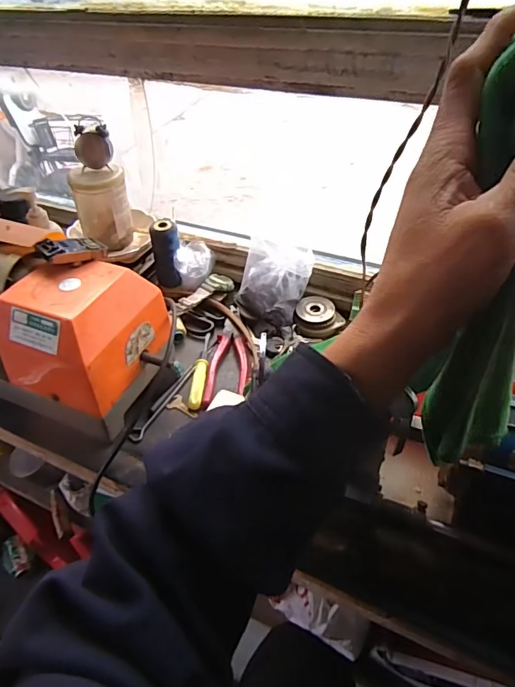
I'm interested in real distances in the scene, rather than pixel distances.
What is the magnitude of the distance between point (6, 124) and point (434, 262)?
2317mm

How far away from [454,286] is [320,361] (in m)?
0.074

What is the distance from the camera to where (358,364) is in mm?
238

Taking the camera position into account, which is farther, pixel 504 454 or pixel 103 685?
pixel 504 454

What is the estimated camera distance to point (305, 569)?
43.4cm

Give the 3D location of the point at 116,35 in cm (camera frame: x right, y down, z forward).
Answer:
(-17.3, -37.3, 56.4)

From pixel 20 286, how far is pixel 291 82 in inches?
15.00

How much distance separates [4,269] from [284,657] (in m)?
0.599

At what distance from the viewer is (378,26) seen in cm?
47.2

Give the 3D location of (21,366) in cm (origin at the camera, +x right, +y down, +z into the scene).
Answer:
(-26.6, 2.7, 49.8)

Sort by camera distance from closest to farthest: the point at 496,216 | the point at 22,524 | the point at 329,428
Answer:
1. the point at 496,216
2. the point at 329,428
3. the point at 22,524

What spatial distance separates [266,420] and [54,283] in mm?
358

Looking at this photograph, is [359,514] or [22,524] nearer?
[359,514]

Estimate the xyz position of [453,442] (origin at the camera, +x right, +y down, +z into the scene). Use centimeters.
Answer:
(11.8, 6.0, 28.7)

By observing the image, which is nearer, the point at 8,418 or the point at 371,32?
the point at 371,32

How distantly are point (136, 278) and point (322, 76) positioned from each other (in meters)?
0.300

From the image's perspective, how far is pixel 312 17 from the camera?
493 millimetres

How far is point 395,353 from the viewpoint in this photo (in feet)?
0.776

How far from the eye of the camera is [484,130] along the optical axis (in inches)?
9.05

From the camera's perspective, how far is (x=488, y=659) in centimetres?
39.4

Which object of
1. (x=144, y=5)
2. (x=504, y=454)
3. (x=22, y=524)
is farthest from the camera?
(x=22, y=524)

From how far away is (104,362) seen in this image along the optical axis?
0.481m

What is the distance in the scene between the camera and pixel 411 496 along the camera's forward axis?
1.465ft
